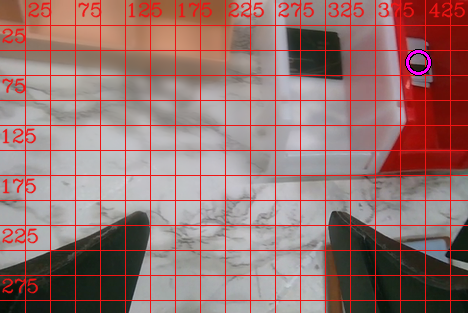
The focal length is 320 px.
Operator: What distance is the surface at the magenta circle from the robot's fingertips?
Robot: 357 mm
